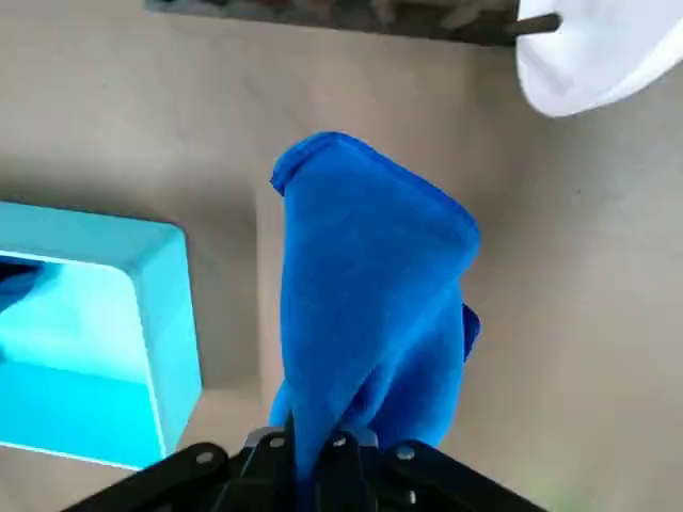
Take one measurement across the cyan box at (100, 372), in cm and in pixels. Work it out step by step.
Real span ≈ 24.7 cm
Opposite edges: (100, 216), (100, 461)
Apparent span = 461 - 216 = 245 px
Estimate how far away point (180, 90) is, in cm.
33.3
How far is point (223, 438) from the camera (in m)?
0.530
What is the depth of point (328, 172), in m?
0.150
